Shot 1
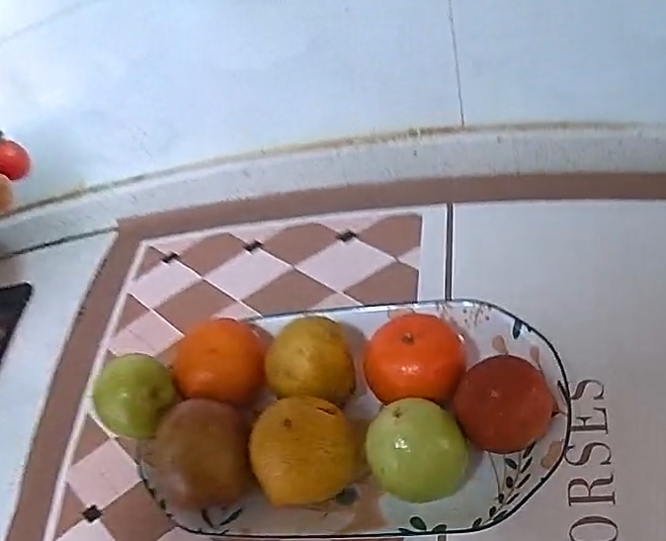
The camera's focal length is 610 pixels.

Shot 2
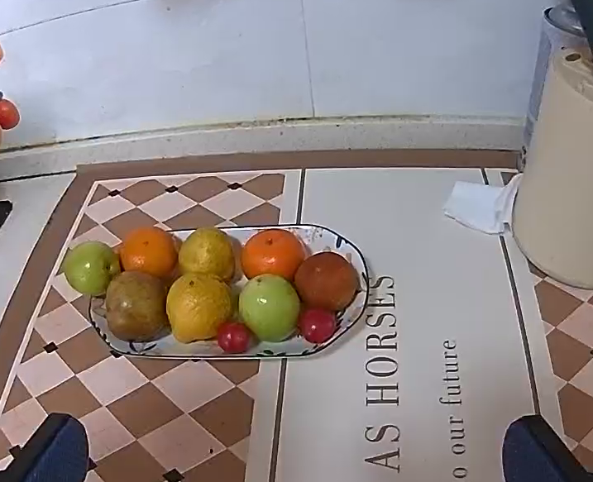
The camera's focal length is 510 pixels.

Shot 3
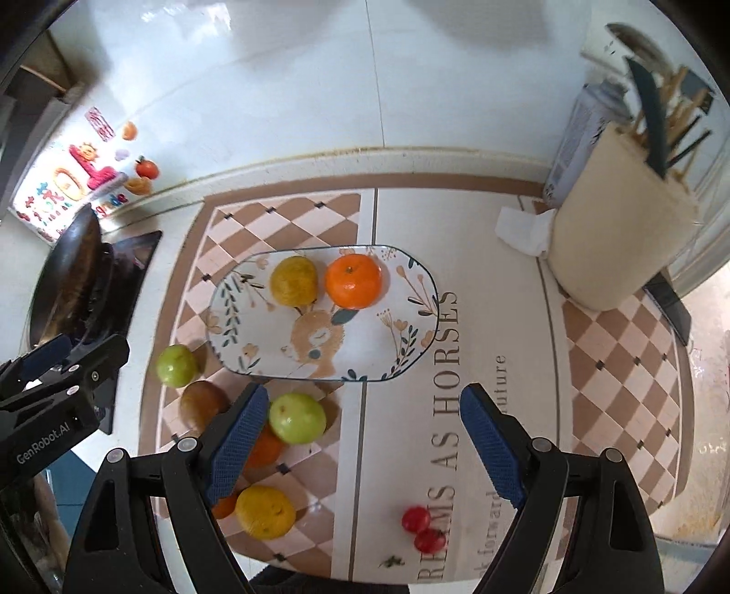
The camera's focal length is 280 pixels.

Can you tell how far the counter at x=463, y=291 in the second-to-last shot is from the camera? The depth is 484 mm.
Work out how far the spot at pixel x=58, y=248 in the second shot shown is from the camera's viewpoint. It's roughly 585 mm from the lens.
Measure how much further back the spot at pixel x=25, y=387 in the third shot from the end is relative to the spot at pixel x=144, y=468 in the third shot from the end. The spot at pixel x=25, y=387 in the third shot from the end sits 126 mm further back.
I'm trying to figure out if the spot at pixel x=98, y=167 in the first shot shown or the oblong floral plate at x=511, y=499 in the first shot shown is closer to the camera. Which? It's the oblong floral plate at x=511, y=499 in the first shot shown.
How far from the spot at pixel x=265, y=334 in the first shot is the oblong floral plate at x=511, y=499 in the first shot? Best guess: 201 mm.
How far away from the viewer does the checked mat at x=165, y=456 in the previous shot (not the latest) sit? It's 395 mm away.
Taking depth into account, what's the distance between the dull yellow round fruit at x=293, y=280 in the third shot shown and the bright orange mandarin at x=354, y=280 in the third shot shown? The distance is about 63 mm.
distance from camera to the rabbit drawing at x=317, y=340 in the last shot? 311 mm from the camera.
